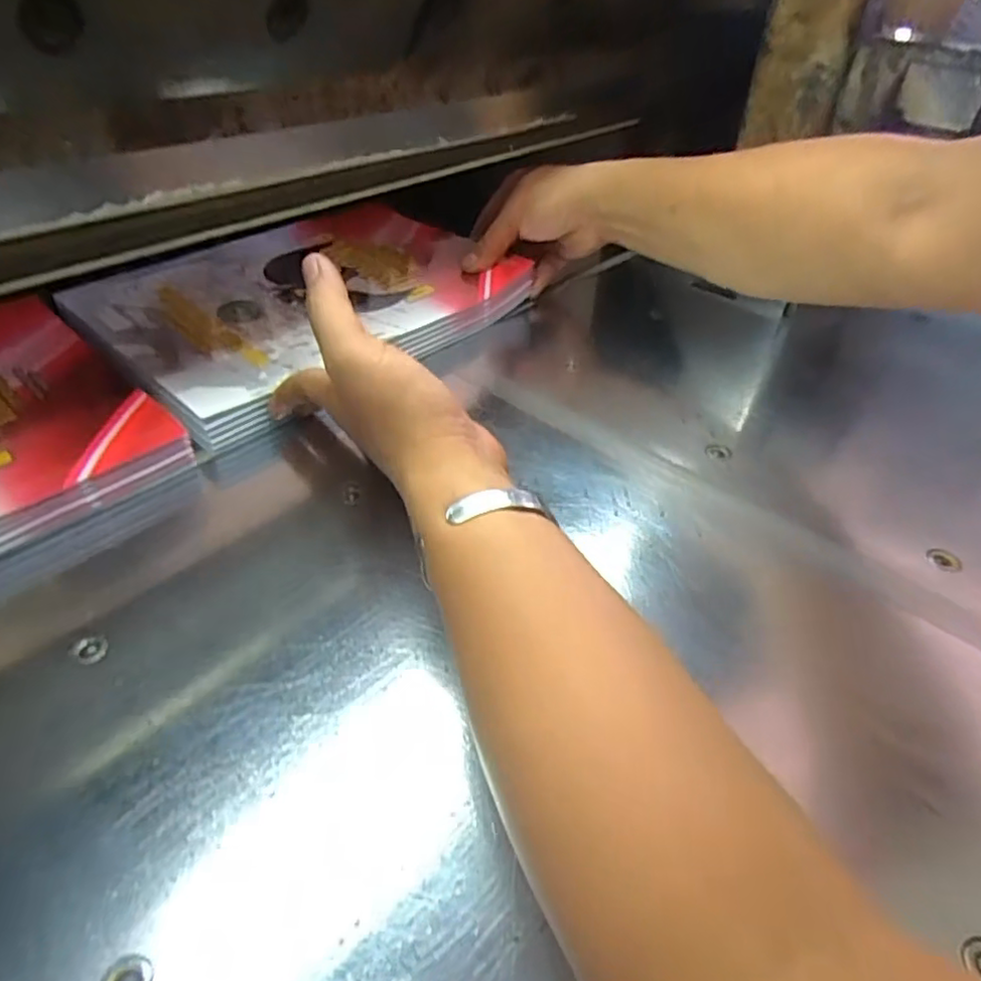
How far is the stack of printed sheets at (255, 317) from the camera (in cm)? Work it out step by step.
Edge pixels: (127, 375), (526, 259)
Real span ≈ 33.1 cm
Span in pixels = sqrt((526 - 127)^2 + (375 - 259)^2) = 416 px
Focal length ≈ 660 px
Depth = focal length * real span / span in pixels = 660 * 33.1 / 416 = 52.5 cm
